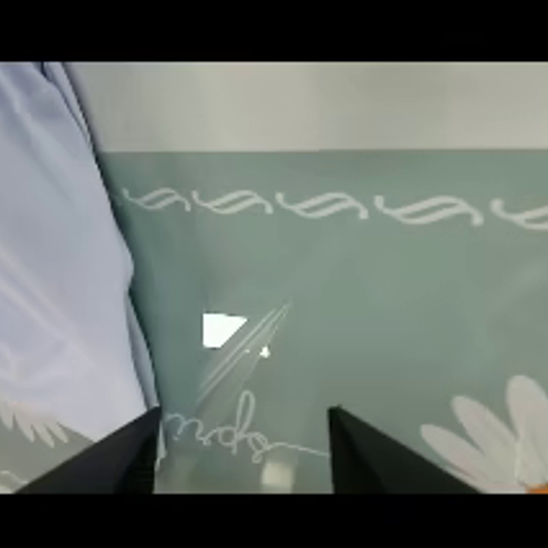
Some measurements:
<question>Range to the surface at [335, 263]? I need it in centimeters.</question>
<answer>21.1 centimeters.</answer>
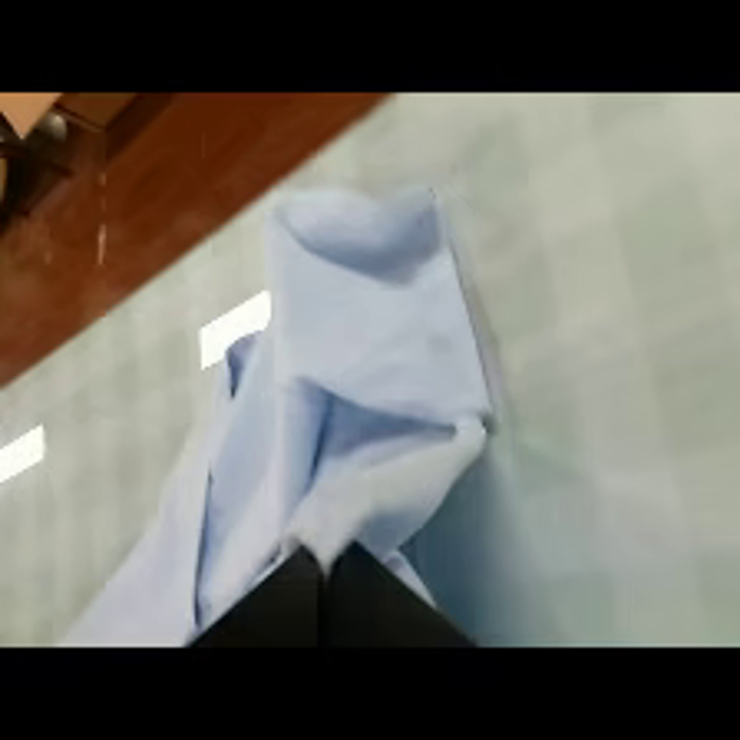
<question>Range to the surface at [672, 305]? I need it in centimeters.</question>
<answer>34.2 centimeters.</answer>
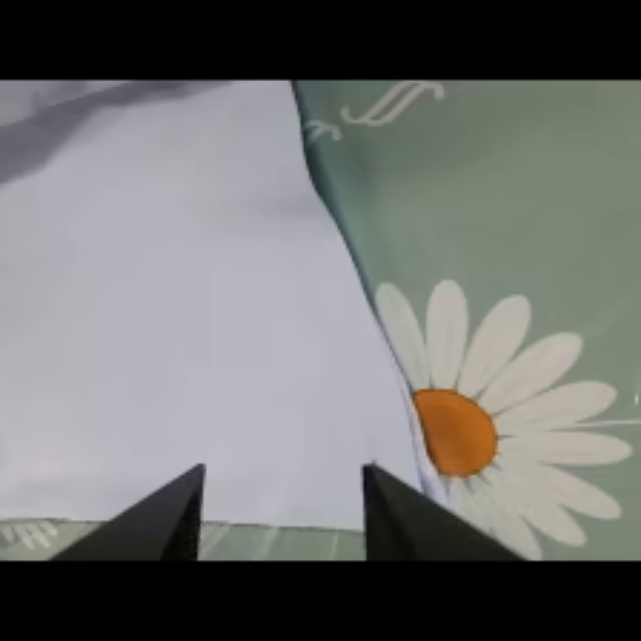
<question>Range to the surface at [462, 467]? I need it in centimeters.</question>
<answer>24.7 centimeters.</answer>
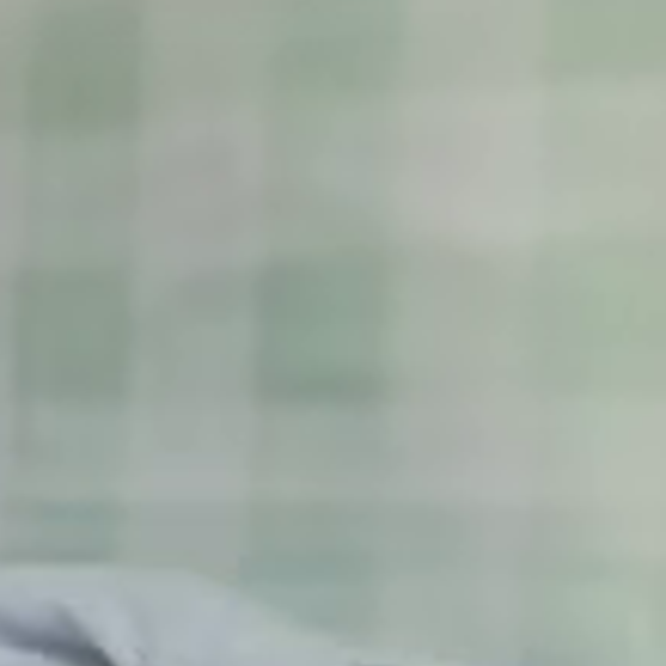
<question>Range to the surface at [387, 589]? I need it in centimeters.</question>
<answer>39.4 centimeters.</answer>
